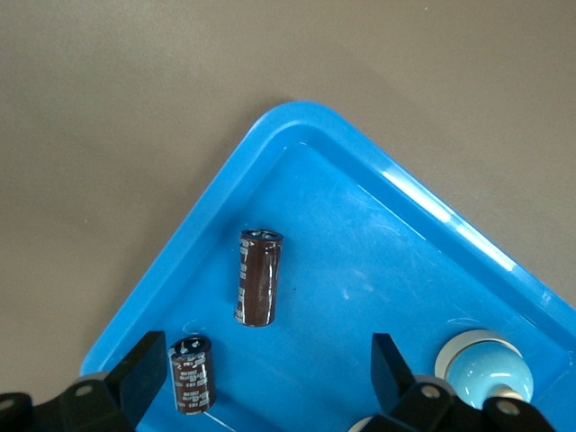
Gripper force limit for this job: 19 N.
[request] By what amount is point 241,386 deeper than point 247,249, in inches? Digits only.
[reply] 2
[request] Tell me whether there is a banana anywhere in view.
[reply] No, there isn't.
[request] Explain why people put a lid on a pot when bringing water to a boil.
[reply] A lid traps heat and steam, so the water boils sooner.
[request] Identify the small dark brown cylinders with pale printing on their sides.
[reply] They look like electrolytic capacitors.
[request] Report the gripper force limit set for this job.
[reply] The gripper force limit is 19 N.
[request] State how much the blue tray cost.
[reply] Can't tell from the photo.
